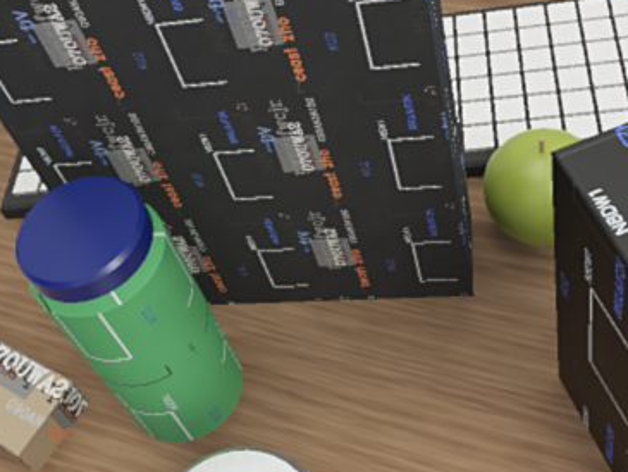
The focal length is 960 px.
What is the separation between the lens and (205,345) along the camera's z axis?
17.92 inches

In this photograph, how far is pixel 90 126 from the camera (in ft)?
1.39

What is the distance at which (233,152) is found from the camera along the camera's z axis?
16.92 inches

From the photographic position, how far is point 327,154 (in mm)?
426

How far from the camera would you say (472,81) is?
0.58 metres

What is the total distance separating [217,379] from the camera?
0.47 m

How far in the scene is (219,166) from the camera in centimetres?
43.9

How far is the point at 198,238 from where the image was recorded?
1.608 feet

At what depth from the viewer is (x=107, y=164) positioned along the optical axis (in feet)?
1.46
